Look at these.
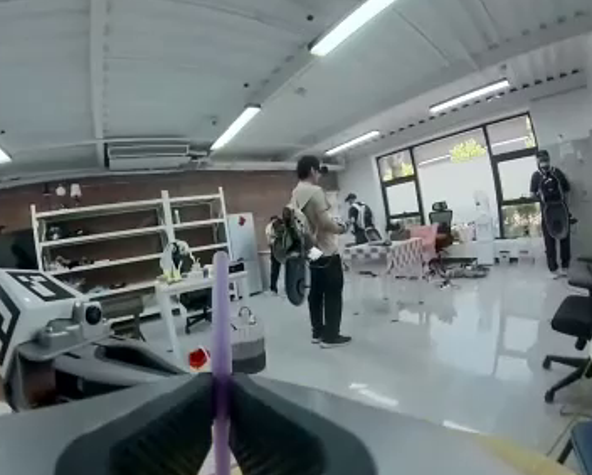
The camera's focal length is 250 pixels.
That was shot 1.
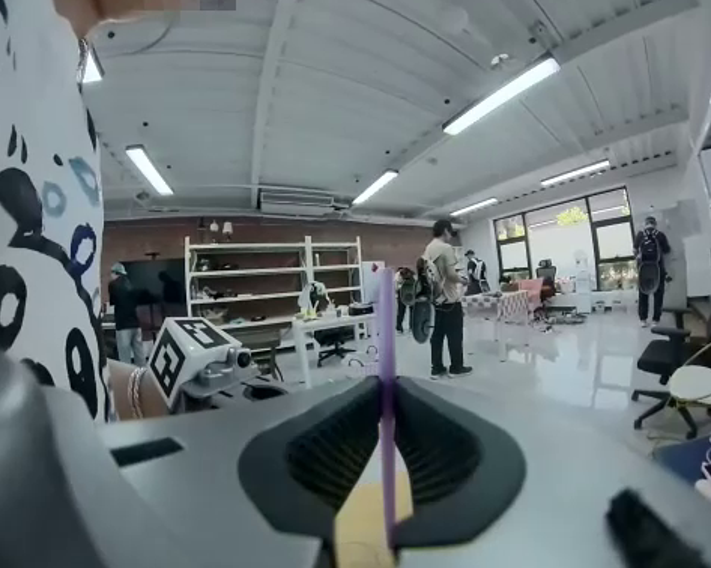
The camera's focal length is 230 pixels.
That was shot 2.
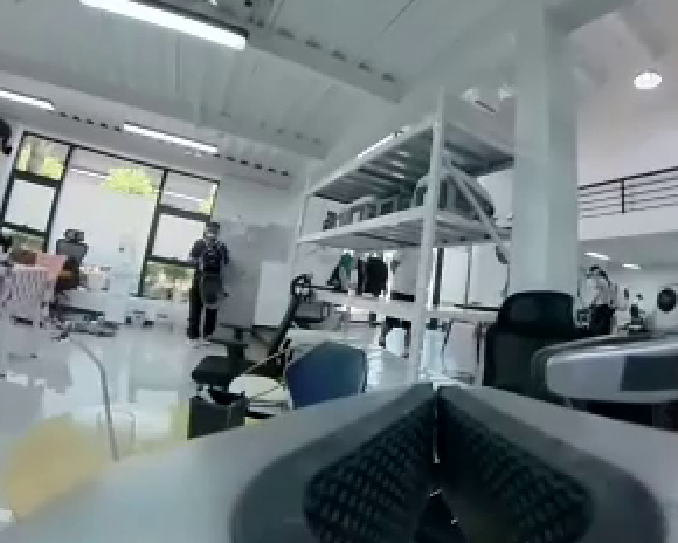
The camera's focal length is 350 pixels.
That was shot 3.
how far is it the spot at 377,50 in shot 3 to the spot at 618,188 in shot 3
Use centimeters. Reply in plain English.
That's roughly 636 centimetres.
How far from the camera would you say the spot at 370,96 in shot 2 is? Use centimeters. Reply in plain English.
That's 188 centimetres.
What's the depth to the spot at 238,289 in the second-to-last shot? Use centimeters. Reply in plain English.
Roughly 404 centimetres from the viewpoint.
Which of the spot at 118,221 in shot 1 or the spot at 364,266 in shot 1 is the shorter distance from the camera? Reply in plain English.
The spot at 364,266 in shot 1, by the look of it.
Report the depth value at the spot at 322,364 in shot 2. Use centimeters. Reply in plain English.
I'd estimate 326 centimetres.
